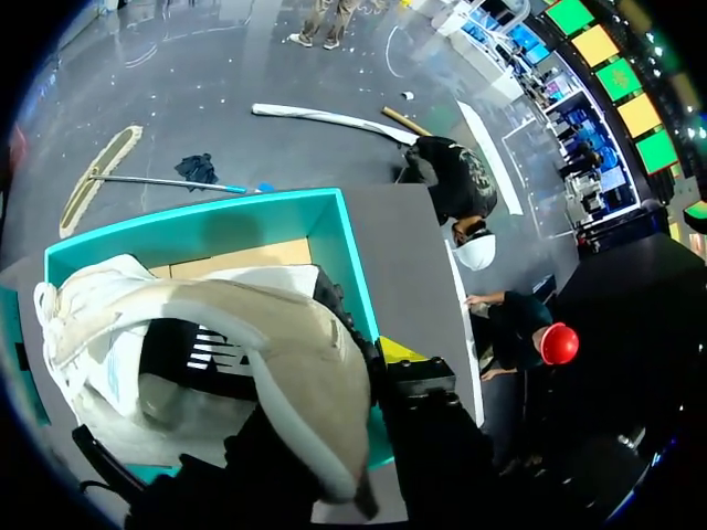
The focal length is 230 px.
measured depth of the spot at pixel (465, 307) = 150 cm.
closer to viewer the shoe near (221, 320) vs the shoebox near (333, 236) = The shoe.
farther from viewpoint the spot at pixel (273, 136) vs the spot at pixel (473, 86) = The spot at pixel (473, 86).
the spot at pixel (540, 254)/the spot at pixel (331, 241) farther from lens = The spot at pixel (540, 254).
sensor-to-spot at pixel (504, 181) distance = 226 cm.
